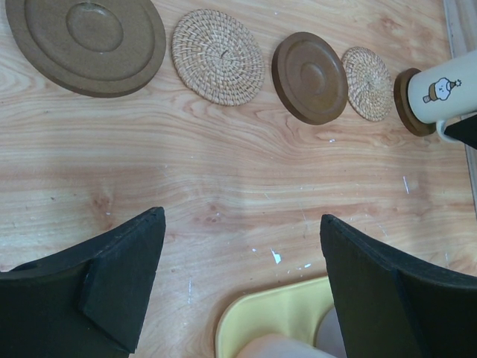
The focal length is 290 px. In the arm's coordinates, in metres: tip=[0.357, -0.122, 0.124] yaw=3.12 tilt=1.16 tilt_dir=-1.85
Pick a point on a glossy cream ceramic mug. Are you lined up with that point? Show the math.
Glossy cream ceramic mug: at (441, 91)
Spot straight below the gripper: (176, 228)
Error right in the image ≈ 0.341 m
Error up in the image ≈ 0.200 m
Image right, in the arm's axes = (cos(yaw), sin(yaw)) = (cos(3.12), sin(3.12)) = (-1.000, 0.022)
Image up, in the arm's axes = (-sin(yaw), cos(yaw)) = (-0.022, -1.000)
Move = error right · image right + error up · image up = 0.341 · (-1.000, 0.022) + 0.200 · (-0.022, -1.000) = (-0.345, -0.192) m
Target = tip + move = (0.357, -0.122) + (-0.345, -0.192) = (0.012, -0.314) m
Length of the move = √((-0.345)² + (-0.192)²) = 0.395 m
Lined up (within 0.02 m)? 0.395 ≥ 0.02, so no
